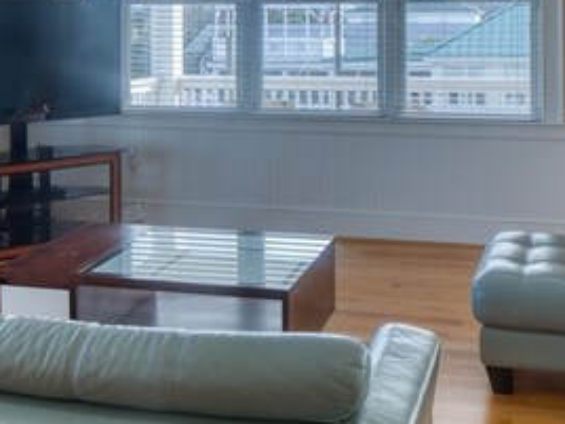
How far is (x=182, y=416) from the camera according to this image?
158 cm

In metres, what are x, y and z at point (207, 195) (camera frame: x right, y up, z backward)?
(-0.49, 0.12, -5.88)

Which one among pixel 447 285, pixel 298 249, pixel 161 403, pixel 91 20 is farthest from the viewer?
pixel 91 20

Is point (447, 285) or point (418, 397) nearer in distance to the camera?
point (418, 397)

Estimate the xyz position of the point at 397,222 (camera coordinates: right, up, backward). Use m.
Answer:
(0.72, -0.06, -5.58)

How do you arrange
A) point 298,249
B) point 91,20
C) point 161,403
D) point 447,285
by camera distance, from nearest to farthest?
point 161,403 < point 298,249 < point 447,285 < point 91,20

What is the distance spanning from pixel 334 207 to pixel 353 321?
1.65 meters

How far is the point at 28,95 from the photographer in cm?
529

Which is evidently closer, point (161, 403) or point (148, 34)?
point (161, 403)

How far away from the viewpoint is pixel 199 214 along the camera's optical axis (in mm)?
5909

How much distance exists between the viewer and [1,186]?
17.7 feet

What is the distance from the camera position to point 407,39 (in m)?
5.39

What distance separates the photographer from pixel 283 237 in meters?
3.99

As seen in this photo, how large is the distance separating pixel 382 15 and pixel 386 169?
37.9 inches

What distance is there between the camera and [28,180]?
18.0ft

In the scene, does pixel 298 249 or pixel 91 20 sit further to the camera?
pixel 91 20

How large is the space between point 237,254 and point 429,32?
2.34 m

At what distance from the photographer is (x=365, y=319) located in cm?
412

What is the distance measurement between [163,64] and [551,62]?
250cm

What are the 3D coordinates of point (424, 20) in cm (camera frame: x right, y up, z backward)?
(88, 118, -533)

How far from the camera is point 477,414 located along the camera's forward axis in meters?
3.13

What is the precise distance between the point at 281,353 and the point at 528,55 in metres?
4.11

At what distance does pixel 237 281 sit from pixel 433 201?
2.49 meters
